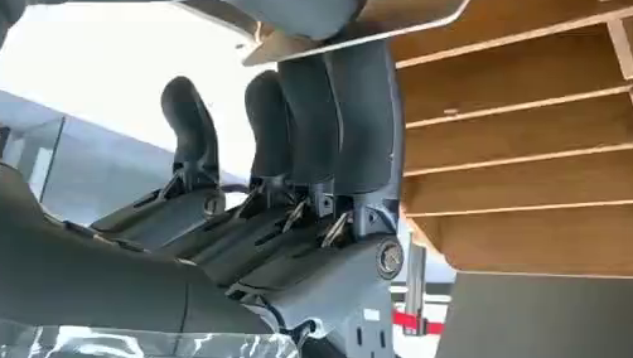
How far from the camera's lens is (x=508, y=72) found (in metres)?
0.164

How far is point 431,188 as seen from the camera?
0.726 ft

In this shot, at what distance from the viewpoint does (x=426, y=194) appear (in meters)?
0.222

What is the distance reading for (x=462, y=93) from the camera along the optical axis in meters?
0.172

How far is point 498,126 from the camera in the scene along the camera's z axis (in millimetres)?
185

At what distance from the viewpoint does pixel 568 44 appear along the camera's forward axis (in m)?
0.155

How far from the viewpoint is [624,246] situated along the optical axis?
0.193m

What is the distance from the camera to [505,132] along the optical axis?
183 millimetres

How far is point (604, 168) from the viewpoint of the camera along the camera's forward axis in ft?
0.586

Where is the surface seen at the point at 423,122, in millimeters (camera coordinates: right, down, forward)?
(36, -19, 180)

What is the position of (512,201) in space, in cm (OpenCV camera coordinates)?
(7.2, 0.8, 19.7)
